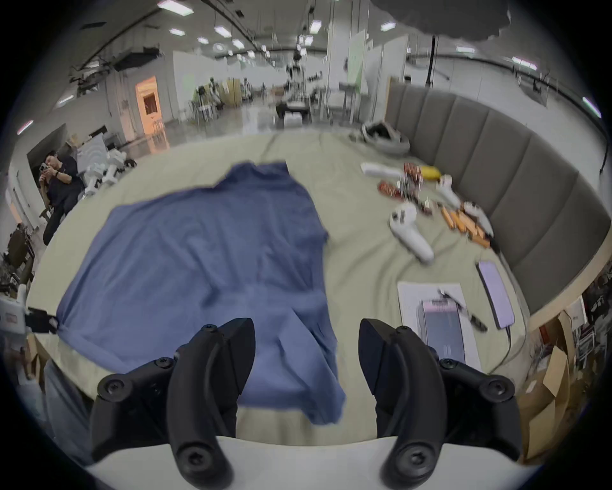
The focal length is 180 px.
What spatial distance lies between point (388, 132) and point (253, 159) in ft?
1.876

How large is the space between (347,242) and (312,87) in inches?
164.81

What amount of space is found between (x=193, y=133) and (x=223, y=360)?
184.03 inches

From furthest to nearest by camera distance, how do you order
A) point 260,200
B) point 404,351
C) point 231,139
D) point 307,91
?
point 307,91 > point 231,139 > point 260,200 > point 404,351

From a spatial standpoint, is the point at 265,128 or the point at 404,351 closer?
the point at 404,351

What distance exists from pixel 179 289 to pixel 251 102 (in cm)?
695.5

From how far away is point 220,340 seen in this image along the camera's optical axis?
72 millimetres

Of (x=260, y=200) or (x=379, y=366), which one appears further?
(x=260, y=200)

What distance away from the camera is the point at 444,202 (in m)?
0.430

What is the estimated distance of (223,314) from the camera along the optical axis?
0.720 ft

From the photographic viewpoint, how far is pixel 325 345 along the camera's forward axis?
0.201m

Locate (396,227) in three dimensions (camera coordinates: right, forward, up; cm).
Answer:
(17.9, 33.3, 3.6)

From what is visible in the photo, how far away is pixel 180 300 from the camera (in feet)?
0.743

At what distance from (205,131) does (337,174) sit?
4.075 metres

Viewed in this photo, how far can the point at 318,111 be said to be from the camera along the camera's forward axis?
133.21 inches

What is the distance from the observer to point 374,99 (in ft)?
7.877

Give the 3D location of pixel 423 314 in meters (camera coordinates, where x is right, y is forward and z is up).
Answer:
(0.174, 0.221, -0.102)

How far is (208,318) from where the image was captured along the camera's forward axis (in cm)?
21.4

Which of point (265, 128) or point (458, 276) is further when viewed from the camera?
point (265, 128)

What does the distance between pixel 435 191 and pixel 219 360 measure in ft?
2.125

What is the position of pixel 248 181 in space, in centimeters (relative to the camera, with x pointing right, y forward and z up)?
(-14.1, 41.5, 15.8)

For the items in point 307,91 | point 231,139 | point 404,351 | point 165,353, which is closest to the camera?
point 404,351

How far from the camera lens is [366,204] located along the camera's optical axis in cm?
39.7
